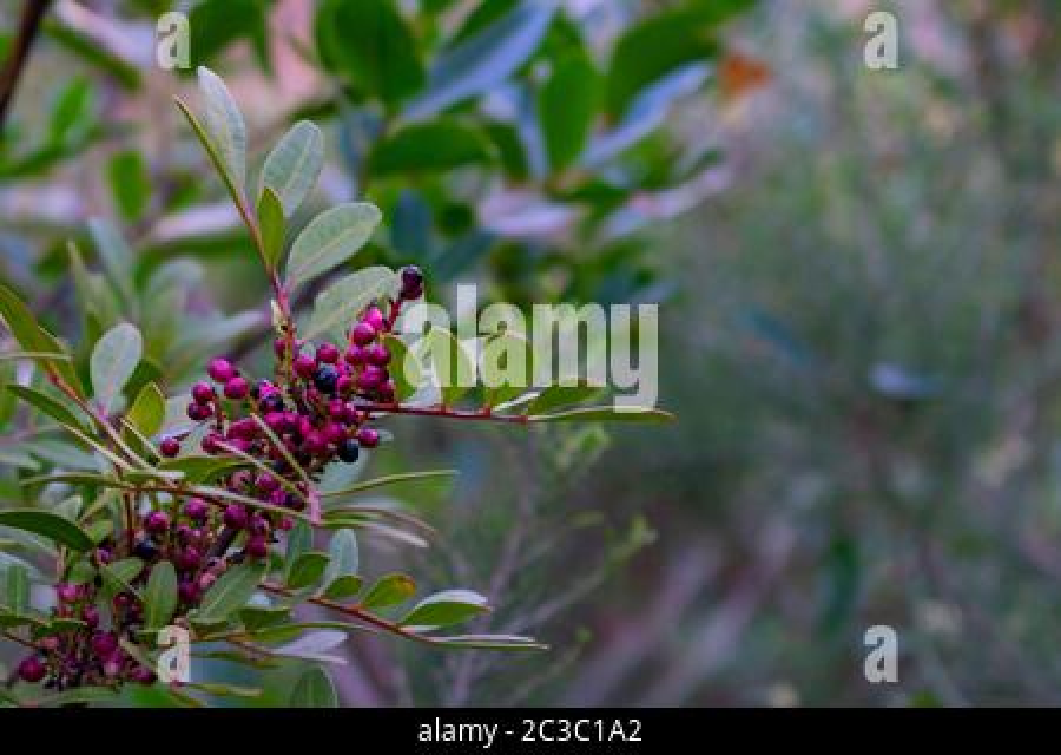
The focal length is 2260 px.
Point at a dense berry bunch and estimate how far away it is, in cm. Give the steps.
Location: (265, 475)
Edges: (48, 683), (420, 277)
Span in pixels = √((420 − 48)² + (683 − 277)²) = 551 px
Physical span ≈ 11.5 cm
Distance from the camera = focal length × physical span / span in pixels = 2260 × 11.5 / 551 = 47.2 cm
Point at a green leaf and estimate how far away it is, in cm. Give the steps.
Location: (607, 416)
Edges: (529, 418), (673, 416)
Span in pixels = √((673 − 529)² + (418 − 416)²) = 144 px
Physical span ≈ 3.0 cm
Distance from the camera = focal length × physical span / span in pixels = 2260 × 3.0 / 144 = 47.1 cm
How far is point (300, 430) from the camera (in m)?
0.466
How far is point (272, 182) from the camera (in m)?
0.485
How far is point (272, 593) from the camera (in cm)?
49.8
